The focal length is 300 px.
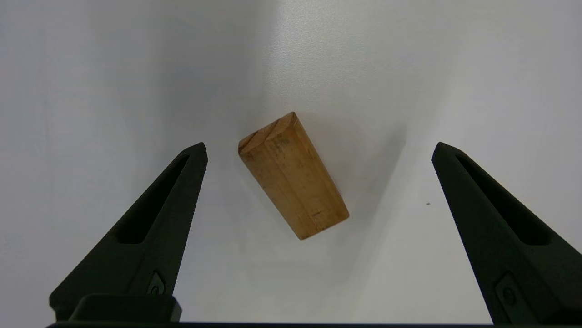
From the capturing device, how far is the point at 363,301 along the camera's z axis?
23.3 centimetres
